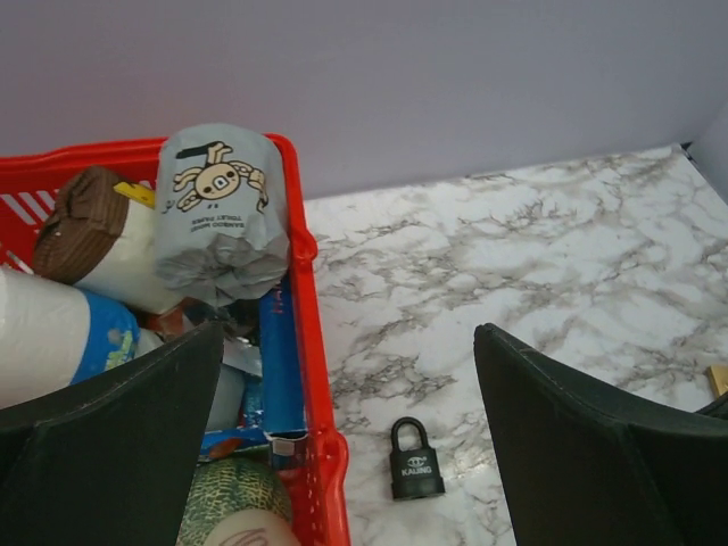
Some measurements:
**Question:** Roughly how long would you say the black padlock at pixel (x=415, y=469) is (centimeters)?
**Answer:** 8.9 centimeters

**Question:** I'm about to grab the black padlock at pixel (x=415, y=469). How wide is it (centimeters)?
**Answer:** 5.1 centimeters

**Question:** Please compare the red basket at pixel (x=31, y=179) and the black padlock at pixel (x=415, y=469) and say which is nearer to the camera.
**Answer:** the red basket

